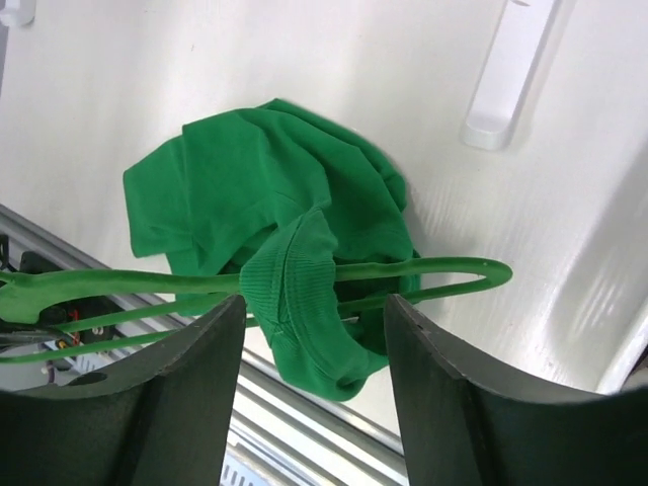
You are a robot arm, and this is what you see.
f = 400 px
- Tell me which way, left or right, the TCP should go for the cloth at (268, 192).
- left
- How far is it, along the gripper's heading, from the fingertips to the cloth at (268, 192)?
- 0.165 m
